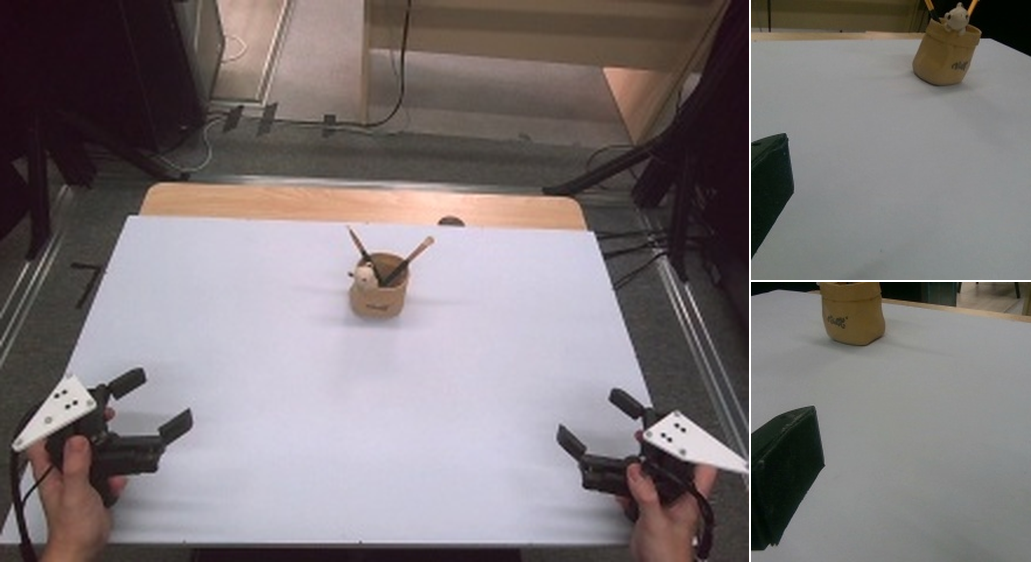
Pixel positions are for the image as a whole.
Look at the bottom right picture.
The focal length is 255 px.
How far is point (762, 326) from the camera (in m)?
0.429
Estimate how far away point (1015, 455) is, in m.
0.184
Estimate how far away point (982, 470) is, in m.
0.175
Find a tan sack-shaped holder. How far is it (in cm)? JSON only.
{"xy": [853, 318], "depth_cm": 32.5}
